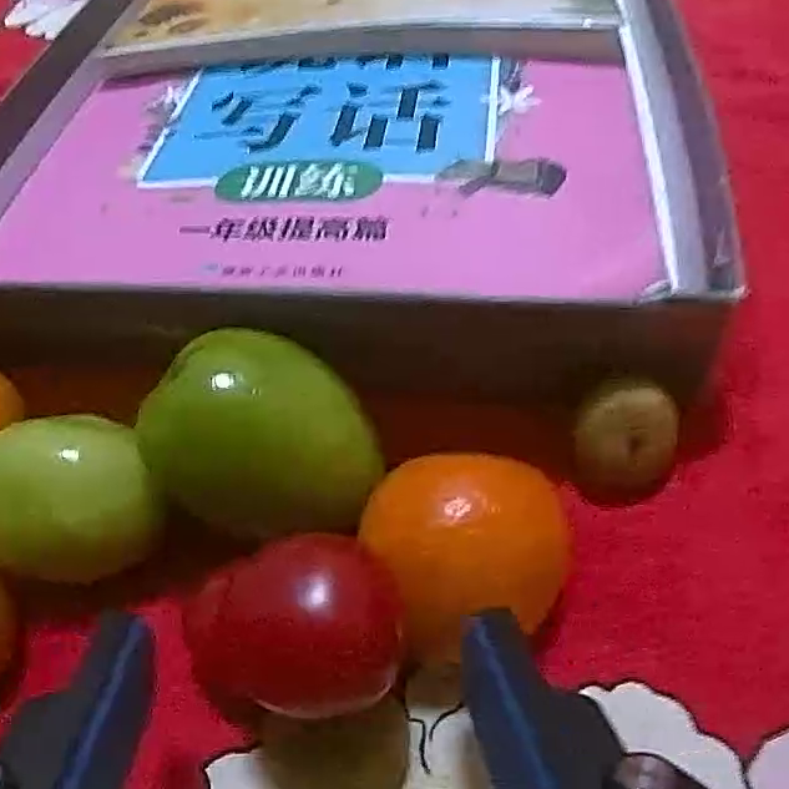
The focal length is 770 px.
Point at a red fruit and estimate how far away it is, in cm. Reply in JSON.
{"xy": [303, 618], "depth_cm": 11.4}
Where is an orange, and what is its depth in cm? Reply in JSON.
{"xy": [465, 541], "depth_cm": 13.0}
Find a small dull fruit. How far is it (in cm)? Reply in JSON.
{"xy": [628, 439], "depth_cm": 14.5}
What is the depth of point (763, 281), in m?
0.17
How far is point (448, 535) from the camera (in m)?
0.13
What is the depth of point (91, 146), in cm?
26.0
